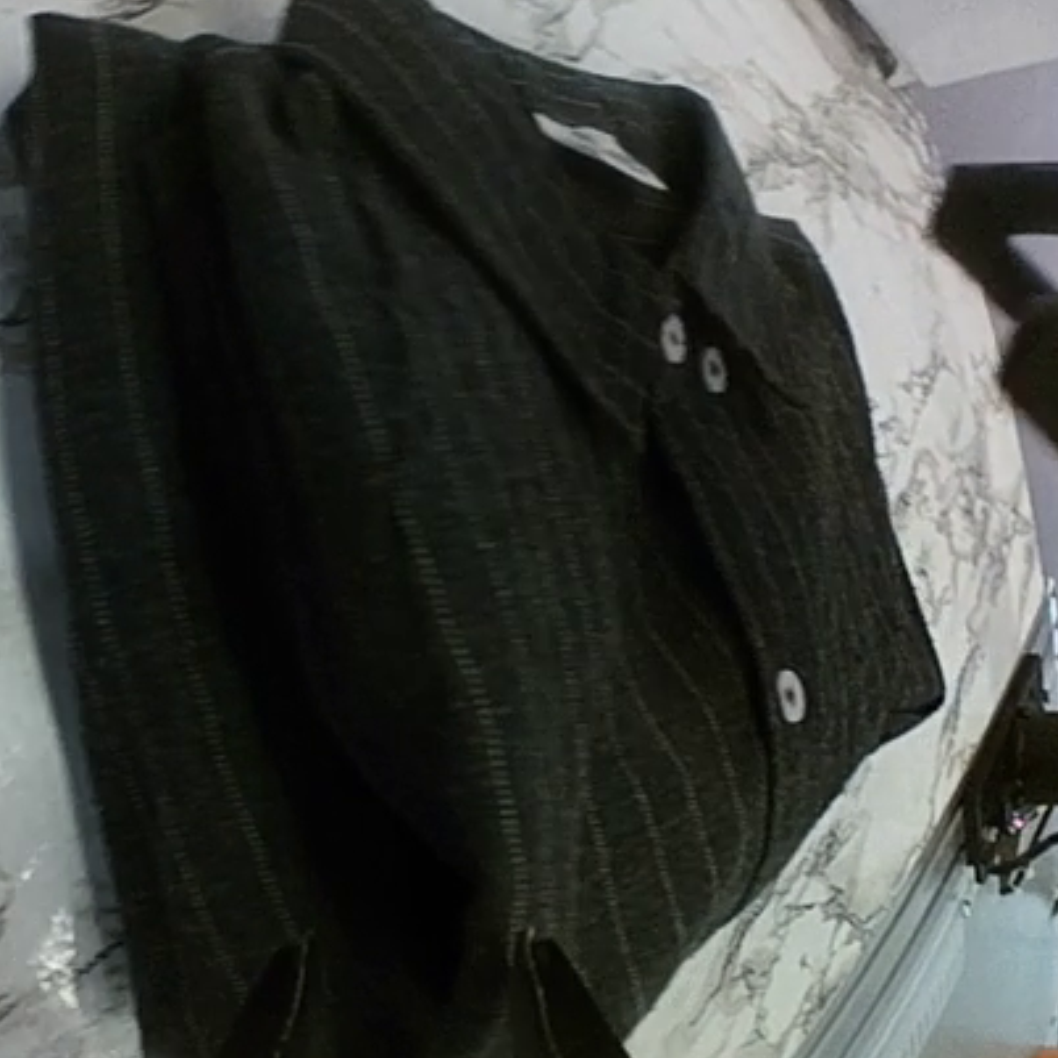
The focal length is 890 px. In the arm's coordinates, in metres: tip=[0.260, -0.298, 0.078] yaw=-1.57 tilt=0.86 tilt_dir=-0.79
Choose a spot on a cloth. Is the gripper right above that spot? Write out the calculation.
Cloth: at (448, 532)
Where the gripper would land: (232, 893)
Gap right in the picture ≈ 0.018 m
Gap up in the picture ≈ 0.055 m
Picture right, in the arm's axes = (cos(yaw), sin(yaw)) = (cos(-1.57), sin(-1.57)) = (0.001, -1.000)
Picture up, in the arm's axes = (-sin(yaw), cos(yaw)) = (1.000, 0.001)
Move = gap right × picture right + gap up × picture up = 0.018 × (0.001, -1.000) + 0.055 × (1.000, 0.001) = (0.055, -0.018) m
Goal = tip + move = (0.260, -0.298) + (0.055, -0.018) = (0.315, -0.316) m
Distance to move = √(0.055² + (-0.018)²) = 0.058 m
Lined up (within 0.02 m)? 0.058 ≥ 0.02, so no
